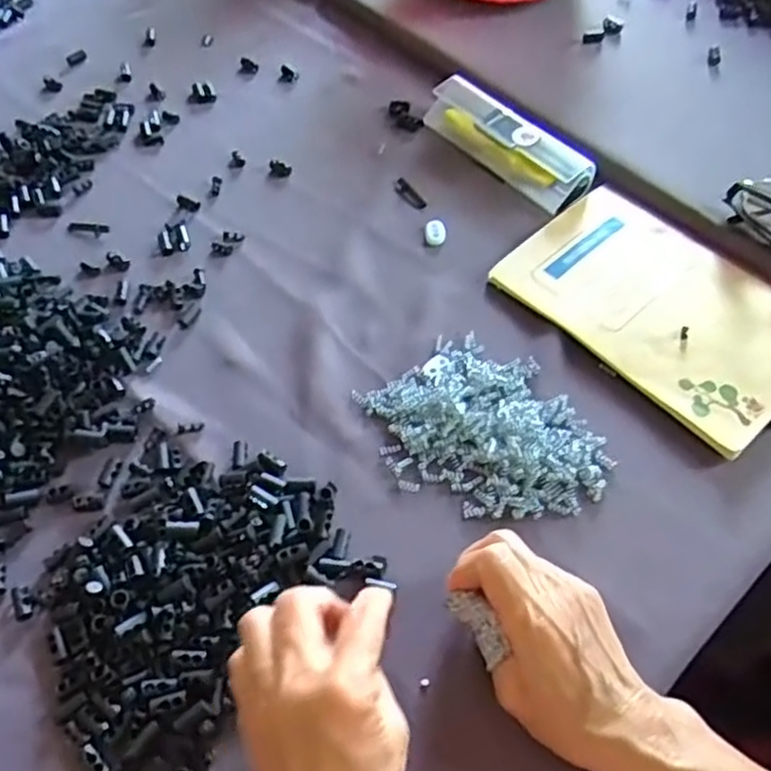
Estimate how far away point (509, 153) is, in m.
0.564
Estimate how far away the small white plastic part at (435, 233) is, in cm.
54.3
